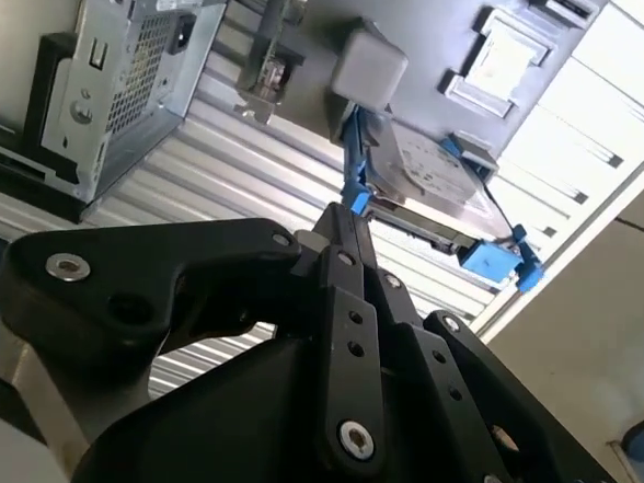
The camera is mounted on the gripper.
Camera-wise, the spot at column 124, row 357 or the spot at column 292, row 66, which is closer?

the spot at column 124, row 357

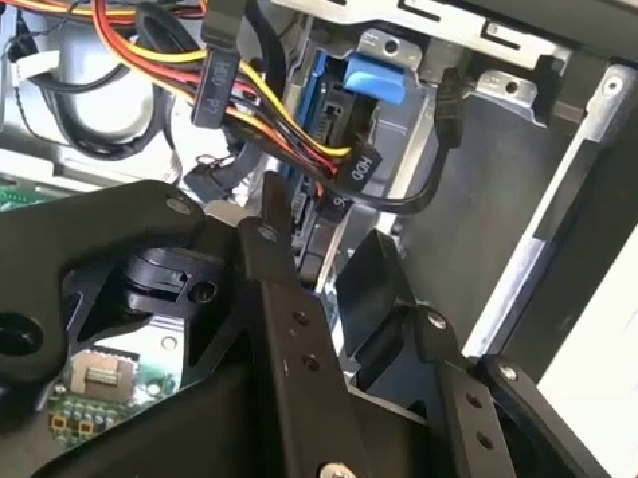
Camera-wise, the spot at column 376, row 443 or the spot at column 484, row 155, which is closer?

the spot at column 376, row 443

